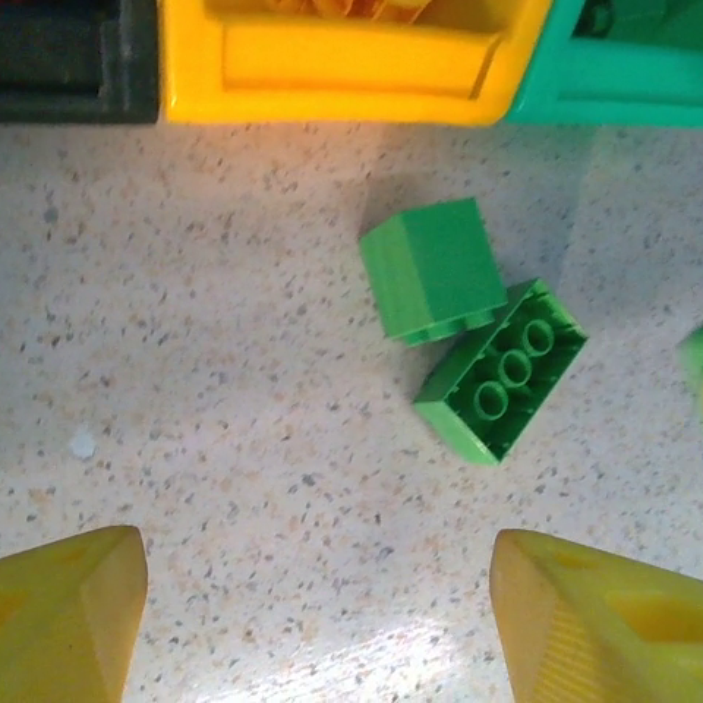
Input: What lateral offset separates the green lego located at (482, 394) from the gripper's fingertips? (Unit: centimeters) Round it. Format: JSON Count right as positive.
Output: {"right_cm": 6}
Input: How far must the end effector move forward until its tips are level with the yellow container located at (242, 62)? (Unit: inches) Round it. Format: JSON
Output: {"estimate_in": 4}
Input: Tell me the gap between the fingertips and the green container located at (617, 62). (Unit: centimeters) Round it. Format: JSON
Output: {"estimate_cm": 21}
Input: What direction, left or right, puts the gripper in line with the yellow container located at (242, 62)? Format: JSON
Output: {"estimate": "left"}
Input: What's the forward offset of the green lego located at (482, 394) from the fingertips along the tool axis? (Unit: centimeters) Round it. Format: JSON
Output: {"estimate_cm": 11}
